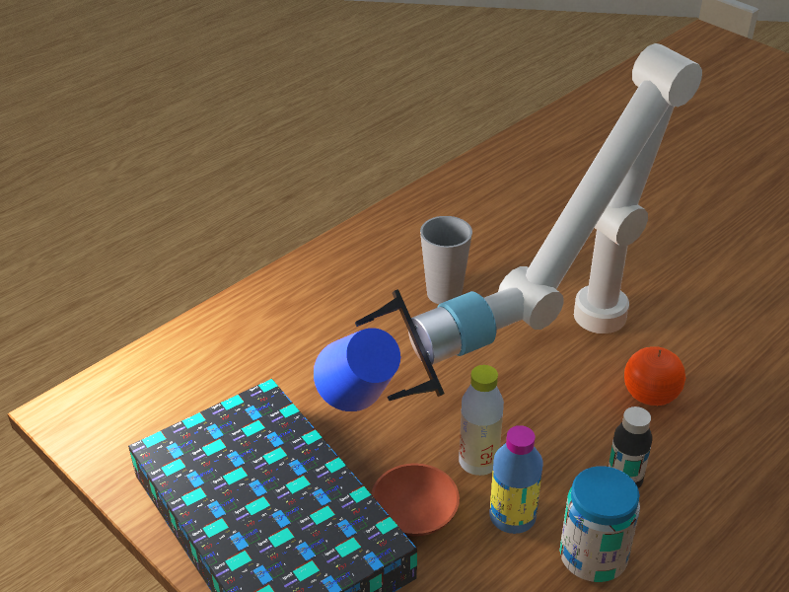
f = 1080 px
How far back from the lens is the bottle near <516, 481>, in centimeters? Roughly is fine.
116 cm
depth from camera for point <257, 211>
Answer in centimeters. Roughly is fine.
289 cm
What's the camera's distance to the cup near <356, 369>, in centimeters? Roughly is fine.
118 cm
